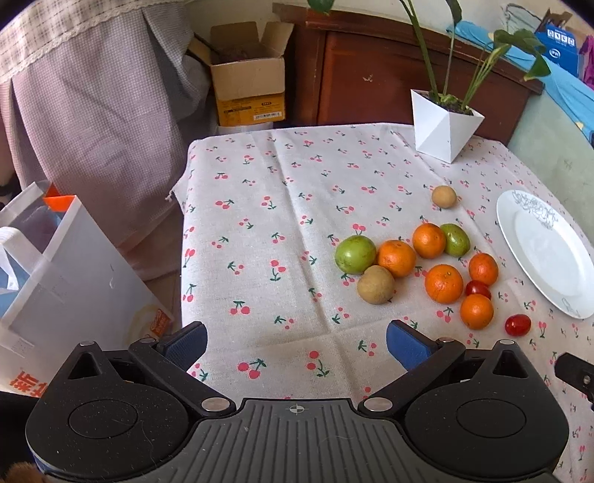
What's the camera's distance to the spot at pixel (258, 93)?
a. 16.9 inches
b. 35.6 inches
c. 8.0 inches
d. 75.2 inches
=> a
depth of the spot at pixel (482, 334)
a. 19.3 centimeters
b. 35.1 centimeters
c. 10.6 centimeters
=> a
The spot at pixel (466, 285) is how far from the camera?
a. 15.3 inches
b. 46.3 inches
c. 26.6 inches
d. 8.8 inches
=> d
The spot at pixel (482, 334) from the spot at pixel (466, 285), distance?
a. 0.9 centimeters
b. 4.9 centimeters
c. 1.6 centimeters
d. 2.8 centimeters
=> b
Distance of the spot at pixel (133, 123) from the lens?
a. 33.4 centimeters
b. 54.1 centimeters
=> a
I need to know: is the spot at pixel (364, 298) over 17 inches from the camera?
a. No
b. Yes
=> a
